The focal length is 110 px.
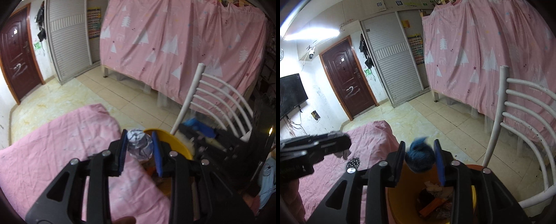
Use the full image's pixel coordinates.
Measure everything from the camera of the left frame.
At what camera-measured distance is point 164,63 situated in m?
1.029

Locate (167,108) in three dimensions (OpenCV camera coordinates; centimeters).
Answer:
(35.7, 0.2, 131.2)

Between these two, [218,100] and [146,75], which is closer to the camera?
[218,100]

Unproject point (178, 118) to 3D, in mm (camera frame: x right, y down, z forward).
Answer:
(201, 50, 521)

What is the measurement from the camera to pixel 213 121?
1026mm

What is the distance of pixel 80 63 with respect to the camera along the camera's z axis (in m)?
1.706

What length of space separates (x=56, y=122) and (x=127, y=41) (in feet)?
4.104

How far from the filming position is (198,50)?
2.645 ft

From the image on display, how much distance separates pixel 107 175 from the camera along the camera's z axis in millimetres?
63

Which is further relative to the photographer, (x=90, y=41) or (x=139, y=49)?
(x=90, y=41)

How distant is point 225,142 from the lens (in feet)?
0.435

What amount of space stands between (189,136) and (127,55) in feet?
4.303

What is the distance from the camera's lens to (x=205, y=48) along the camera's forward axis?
2.523 feet

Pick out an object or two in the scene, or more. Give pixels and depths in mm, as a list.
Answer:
- pink curtain (172, 43): 887 mm
- table (51, 146): 177 mm
- yellow bin (174, 145): 357 mm
- crumpled white paper ball (139, 145): 102 mm

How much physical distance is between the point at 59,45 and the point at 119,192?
202.4 cm

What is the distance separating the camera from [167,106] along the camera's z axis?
4.224ft

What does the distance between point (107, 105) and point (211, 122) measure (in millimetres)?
1304
